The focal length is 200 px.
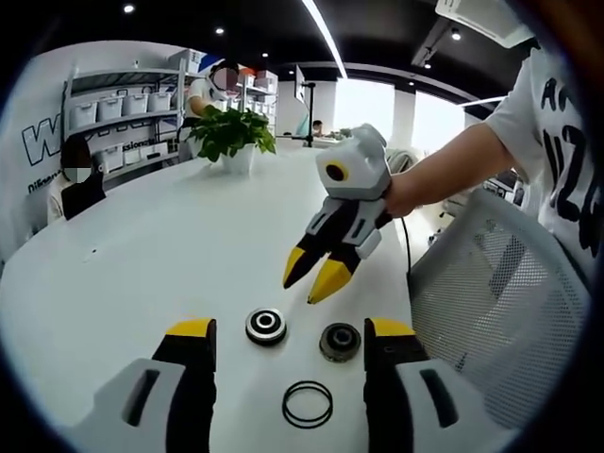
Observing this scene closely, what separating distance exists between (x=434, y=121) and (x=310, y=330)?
5.924m

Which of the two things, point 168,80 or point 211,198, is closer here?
point 211,198

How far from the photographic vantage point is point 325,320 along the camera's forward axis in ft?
0.709

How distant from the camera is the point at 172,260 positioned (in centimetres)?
28.6

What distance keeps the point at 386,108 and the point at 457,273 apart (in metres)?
5.553

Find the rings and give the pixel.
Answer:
(309, 405)

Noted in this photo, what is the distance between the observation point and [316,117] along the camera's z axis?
486.2 centimetres

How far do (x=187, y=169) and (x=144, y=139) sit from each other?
2.051 metres

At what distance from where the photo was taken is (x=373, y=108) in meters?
4.305

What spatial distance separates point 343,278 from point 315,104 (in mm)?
5755

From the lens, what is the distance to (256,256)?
318mm

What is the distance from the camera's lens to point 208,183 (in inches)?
26.26

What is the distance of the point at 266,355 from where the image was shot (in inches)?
6.78

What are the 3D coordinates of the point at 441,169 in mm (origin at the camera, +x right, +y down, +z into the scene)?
(202, -85, 221)

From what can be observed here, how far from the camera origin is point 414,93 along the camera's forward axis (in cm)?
373.5

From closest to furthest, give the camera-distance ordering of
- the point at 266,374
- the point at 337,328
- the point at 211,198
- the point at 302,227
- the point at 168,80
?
1. the point at 266,374
2. the point at 337,328
3. the point at 302,227
4. the point at 211,198
5. the point at 168,80

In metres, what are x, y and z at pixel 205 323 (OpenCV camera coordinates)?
(-0.053, 0.053, 0.095)

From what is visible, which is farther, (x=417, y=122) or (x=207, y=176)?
(x=417, y=122)
